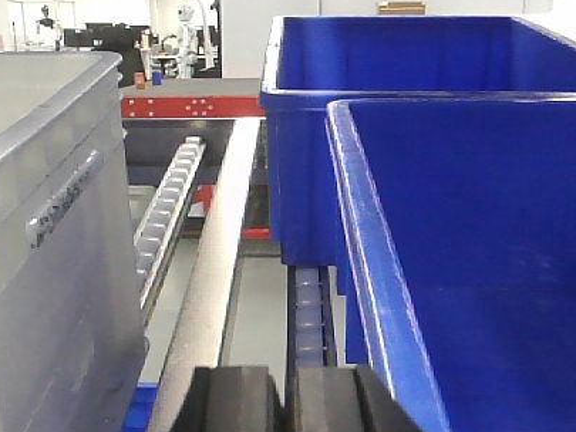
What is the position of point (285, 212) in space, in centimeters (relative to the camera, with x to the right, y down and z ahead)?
(-0.3, -0.4, 67.3)

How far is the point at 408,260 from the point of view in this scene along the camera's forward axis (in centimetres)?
61.1

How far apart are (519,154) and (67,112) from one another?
1.212ft

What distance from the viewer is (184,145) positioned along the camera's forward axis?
0.990 meters

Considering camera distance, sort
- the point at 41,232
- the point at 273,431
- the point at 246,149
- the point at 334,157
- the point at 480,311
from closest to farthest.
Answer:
the point at 273,431, the point at 41,232, the point at 334,157, the point at 480,311, the point at 246,149

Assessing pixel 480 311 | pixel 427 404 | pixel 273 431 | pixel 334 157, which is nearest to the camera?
pixel 273 431

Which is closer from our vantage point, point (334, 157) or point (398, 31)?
point (334, 157)

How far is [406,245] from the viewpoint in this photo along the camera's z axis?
1.991 feet

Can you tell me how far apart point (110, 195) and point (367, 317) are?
0.229m

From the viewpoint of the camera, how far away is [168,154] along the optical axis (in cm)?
101.4

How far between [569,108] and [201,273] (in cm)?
32.0

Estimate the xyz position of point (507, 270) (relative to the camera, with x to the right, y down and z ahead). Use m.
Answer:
(0.190, 0.047, 0.614)

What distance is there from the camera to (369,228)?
0.335m

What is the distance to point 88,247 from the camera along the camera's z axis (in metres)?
0.400

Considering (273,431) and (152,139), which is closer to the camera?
(273,431)

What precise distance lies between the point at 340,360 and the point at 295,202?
169 millimetres

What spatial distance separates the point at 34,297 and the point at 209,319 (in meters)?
0.211

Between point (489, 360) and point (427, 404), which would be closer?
point (427, 404)

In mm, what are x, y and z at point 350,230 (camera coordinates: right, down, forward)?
(31, 7, 347)

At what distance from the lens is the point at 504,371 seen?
502 millimetres

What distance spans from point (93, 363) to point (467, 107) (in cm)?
33.6

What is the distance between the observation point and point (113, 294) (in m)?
0.455

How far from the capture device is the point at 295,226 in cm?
67.9
